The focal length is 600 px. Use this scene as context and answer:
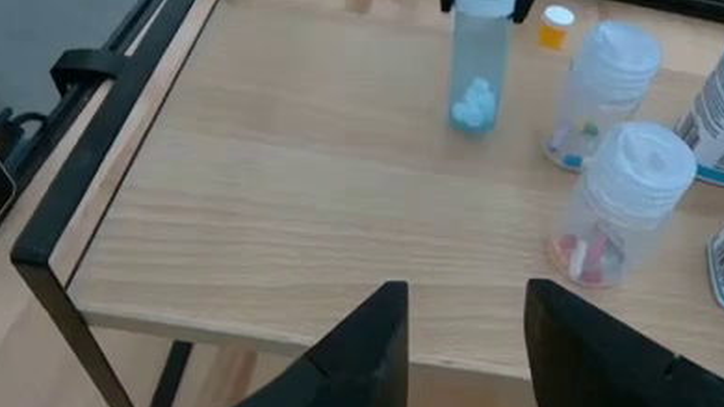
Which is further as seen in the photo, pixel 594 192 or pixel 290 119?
pixel 290 119

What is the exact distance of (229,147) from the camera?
0.846ft

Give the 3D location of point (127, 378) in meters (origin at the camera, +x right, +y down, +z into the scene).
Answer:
(-0.127, 0.095, 0.338)

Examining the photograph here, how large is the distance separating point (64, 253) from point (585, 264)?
0.590 feet

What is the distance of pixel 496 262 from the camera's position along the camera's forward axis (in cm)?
23.2

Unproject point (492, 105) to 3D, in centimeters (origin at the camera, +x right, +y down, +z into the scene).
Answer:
(5.8, -4.4, 26.3)

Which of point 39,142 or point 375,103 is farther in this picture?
point 39,142

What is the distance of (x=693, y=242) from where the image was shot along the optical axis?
24.6cm

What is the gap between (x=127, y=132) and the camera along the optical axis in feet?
0.76

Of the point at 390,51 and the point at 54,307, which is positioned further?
the point at 390,51

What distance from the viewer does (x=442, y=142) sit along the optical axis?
27.1 centimetres

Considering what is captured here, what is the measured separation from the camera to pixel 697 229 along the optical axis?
0.25 metres

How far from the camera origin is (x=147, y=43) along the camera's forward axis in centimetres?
24.5

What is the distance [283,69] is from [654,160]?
174 mm

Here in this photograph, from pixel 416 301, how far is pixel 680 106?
0.19m

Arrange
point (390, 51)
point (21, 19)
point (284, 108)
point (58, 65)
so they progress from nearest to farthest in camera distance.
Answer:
point (284, 108)
point (390, 51)
point (58, 65)
point (21, 19)

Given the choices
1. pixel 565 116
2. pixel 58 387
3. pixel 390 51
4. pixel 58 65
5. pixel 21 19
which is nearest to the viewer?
pixel 565 116

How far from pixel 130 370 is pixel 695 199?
11.96 inches

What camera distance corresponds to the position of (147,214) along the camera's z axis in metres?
0.23

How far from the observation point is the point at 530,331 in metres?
0.10

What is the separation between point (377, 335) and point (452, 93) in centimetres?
19.6

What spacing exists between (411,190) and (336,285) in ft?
0.18

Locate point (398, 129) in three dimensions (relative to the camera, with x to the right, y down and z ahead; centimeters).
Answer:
(1.7, -3.4, 27.3)
